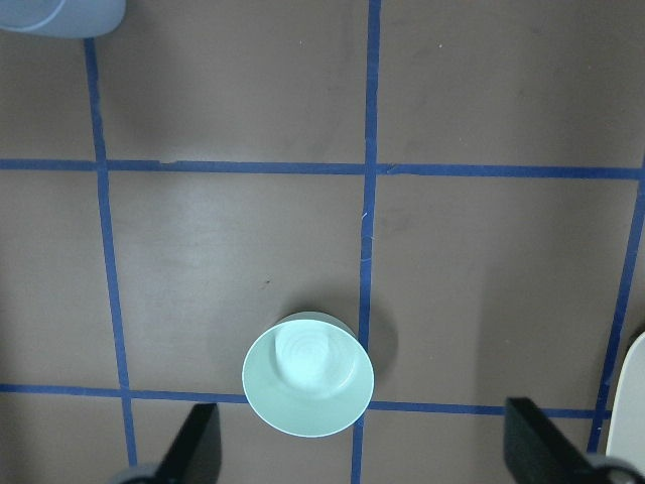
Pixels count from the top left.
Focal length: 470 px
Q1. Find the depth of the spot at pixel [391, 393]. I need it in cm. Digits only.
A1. 47.1

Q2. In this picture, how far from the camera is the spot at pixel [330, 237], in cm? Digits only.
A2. 43.2

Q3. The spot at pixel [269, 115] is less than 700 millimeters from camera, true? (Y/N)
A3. Y

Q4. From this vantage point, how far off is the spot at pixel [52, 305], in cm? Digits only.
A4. 46.7

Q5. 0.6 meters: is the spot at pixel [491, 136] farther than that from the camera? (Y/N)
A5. N

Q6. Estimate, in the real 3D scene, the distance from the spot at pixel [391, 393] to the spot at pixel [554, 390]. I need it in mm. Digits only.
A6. 161

